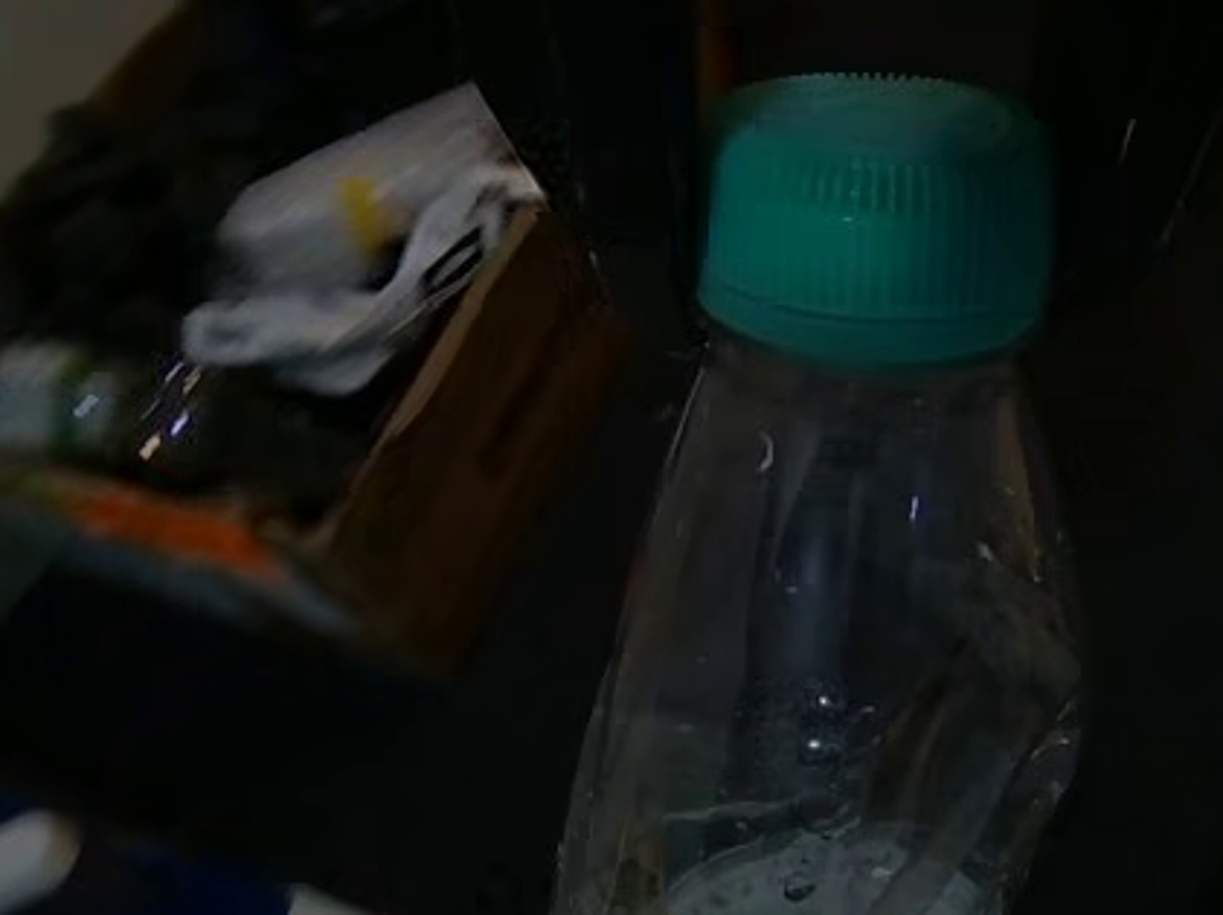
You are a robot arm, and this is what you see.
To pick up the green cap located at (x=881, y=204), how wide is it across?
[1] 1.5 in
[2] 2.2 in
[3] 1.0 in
3

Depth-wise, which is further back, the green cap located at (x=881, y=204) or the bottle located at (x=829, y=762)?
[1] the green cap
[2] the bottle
2

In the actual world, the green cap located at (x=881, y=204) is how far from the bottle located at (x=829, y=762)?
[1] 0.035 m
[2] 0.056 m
2

